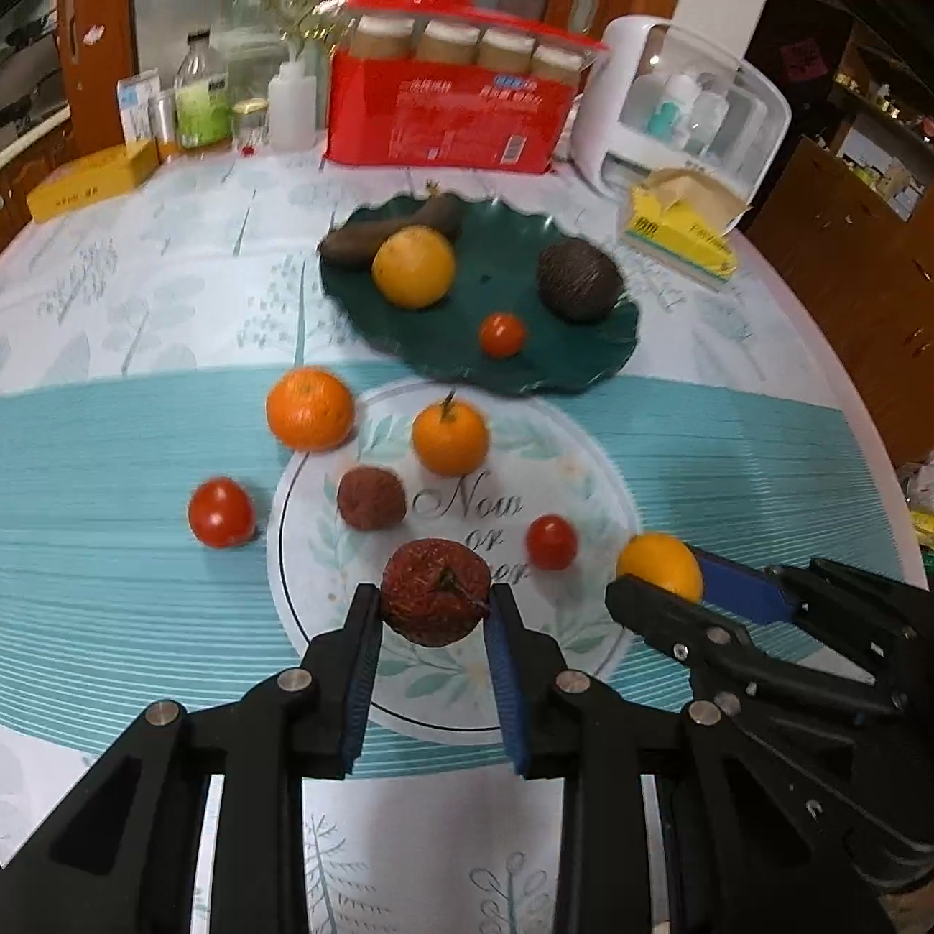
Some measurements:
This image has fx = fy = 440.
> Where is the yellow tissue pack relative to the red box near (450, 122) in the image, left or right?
right
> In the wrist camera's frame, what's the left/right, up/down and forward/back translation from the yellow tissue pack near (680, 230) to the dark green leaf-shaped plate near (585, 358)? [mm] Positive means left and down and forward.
(+159, +182, -73)
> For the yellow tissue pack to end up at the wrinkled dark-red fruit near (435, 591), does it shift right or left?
left
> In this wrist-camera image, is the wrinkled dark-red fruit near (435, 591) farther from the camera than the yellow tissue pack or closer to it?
closer
